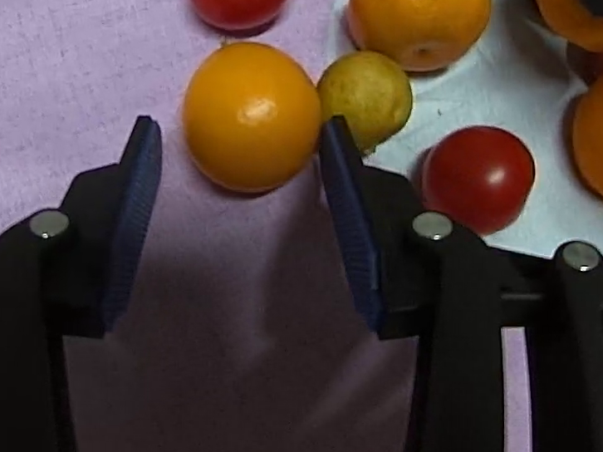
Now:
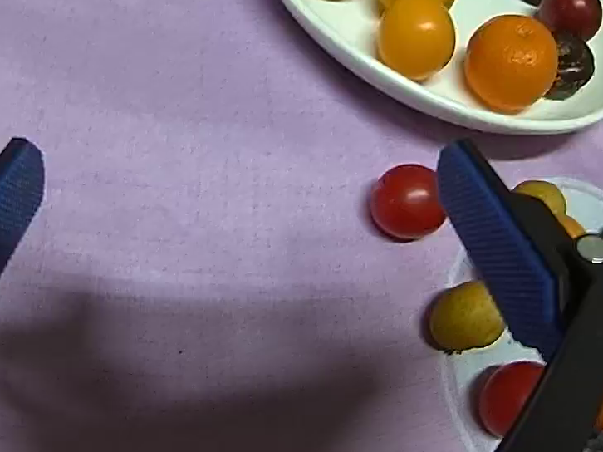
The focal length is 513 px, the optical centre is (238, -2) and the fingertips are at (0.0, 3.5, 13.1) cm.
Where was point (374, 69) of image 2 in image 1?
out of view
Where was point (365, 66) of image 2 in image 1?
out of view
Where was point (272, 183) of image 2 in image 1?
[75, 20]
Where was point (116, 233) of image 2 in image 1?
out of view
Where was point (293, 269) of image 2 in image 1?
[127, 108]
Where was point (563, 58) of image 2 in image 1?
out of view
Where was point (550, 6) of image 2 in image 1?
out of view
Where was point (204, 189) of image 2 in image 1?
[4, 56]
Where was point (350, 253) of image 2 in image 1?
[189, 68]
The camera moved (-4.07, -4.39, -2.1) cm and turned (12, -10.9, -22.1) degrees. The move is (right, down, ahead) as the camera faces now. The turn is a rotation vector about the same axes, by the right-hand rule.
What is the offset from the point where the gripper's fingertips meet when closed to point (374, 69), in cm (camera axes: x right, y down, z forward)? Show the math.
Match in image 1: out of view, so can't triangulate
Depth ~ 19.3 cm
Right of the camera ~ 5.3 cm
Down from the camera ~ 2.8 cm
Offset = (right, down, depth) - fingertips = (5.3, 2.8, 19.3) - (0.0, 3.5, 13.1) = (5.3, -0.7, 6.2) cm
Between the fingers? no
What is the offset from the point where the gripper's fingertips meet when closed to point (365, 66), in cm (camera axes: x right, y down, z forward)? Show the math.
Match in image 1: out of view, so can't triangulate
Depth ~ 19.5 cm
Right of the camera ~ 5.0 cm
Down from the camera ~ 2.6 cm
Offset = (right, down, depth) - fingertips = (5.0, 2.6, 19.5) - (0.0, 3.5, 13.1) = (5.0, -0.9, 6.4) cm
Between the fingers? no
